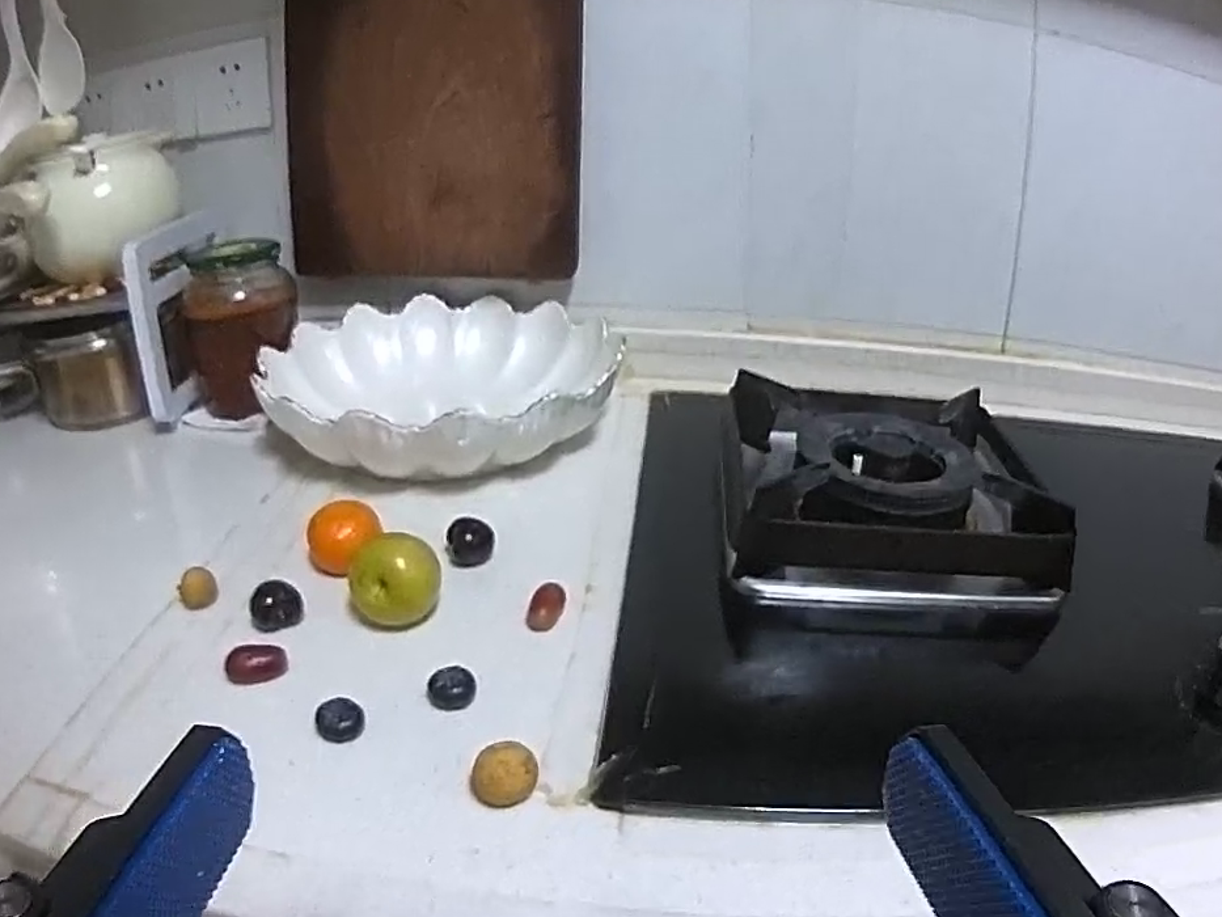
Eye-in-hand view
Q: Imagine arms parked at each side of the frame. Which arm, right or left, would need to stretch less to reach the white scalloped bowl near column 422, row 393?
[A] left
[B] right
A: A
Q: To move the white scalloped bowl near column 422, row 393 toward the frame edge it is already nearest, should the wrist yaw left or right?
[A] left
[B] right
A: B
